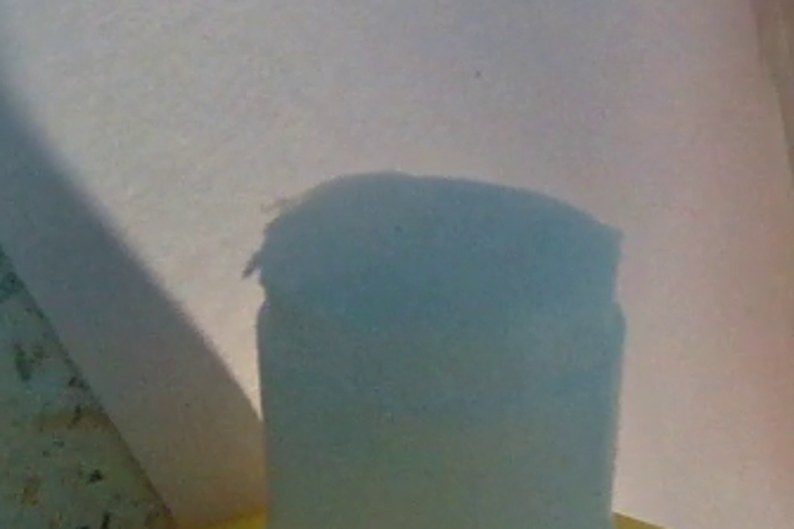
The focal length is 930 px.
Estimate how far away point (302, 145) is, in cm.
8.8
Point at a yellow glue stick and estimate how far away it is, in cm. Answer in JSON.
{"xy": [439, 319], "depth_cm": 5.4}
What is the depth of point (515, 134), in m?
0.108
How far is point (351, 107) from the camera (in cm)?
9.2
